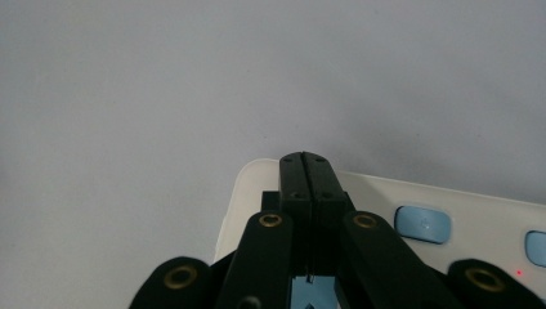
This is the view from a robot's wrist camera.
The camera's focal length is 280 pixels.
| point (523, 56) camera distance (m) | 0.15 |
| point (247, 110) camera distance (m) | 0.16 |
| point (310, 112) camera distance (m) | 0.16 |
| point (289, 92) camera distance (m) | 0.16 |
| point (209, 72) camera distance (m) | 0.18 |
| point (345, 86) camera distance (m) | 0.16 |
